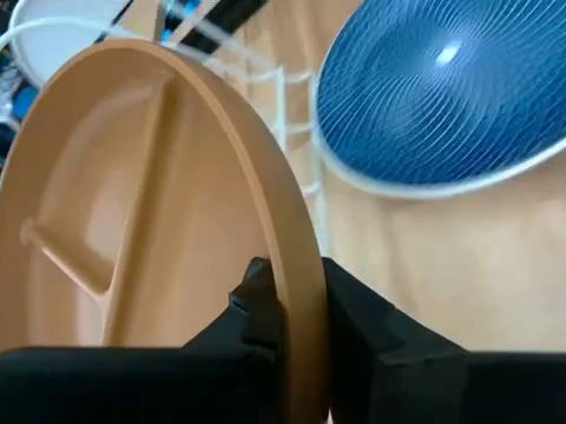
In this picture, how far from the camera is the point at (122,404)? ~1.4 in.
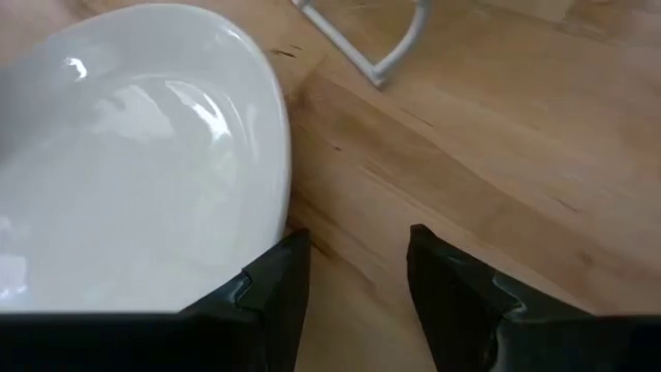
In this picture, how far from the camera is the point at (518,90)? ~4.9 in.
